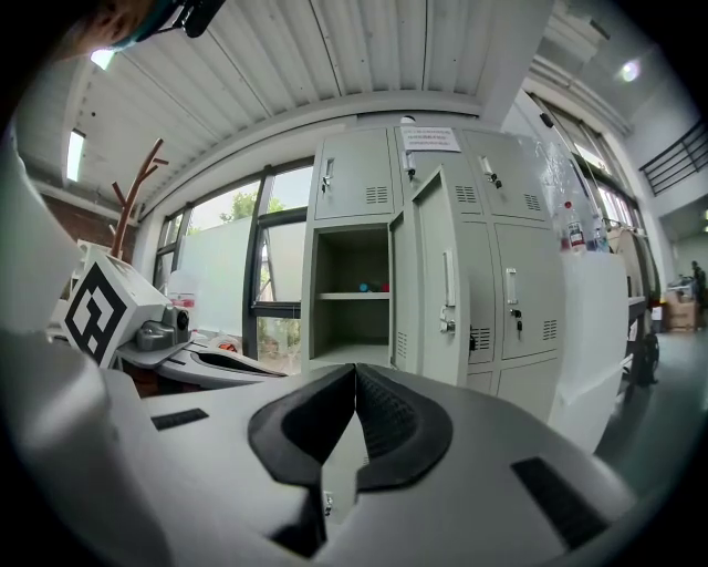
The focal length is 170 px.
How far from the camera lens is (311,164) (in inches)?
58.77

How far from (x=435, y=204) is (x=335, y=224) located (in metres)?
0.32

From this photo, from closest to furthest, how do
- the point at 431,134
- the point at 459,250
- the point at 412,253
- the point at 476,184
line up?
the point at 459,250 → the point at 412,253 → the point at 476,184 → the point at 431,134

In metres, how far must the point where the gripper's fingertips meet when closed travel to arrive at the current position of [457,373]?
0.19

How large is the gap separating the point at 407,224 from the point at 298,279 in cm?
120.7

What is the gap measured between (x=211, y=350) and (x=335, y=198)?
0.54 metres

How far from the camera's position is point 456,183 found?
457 mm

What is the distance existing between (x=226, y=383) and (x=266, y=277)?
5.152 feet

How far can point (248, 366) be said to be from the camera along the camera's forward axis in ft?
0.45

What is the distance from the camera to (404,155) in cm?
50.1

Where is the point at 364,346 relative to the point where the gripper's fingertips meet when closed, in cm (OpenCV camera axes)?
(4.8, 21.7, 56.9)

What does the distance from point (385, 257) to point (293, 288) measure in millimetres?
901

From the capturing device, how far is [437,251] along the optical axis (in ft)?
0.92

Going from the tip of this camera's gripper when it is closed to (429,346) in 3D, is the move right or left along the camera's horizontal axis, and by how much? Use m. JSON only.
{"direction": "right", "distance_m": 0.148}

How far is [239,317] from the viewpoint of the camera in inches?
56.65

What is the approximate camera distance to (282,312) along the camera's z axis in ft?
4.22

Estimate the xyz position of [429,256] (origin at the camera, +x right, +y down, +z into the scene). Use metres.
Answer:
(0.145, -0.050, 0.304)

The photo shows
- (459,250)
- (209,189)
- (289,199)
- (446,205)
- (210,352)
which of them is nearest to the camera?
(210,352)

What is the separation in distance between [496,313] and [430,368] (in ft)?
0.97

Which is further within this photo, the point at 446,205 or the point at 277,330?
the point at 277,330

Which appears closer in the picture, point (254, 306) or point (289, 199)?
point (254, 306)

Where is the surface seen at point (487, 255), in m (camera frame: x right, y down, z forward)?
(0.392, -0.079, 0.414)

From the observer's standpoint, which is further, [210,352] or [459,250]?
[459,250]

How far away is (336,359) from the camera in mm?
496

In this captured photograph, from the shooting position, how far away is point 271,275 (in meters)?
1.46

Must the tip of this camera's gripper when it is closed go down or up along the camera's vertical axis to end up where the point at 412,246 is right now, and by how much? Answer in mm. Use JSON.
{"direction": "up", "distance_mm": 131}

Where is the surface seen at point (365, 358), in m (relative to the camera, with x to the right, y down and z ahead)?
(0.036, 0.247, 0.513)
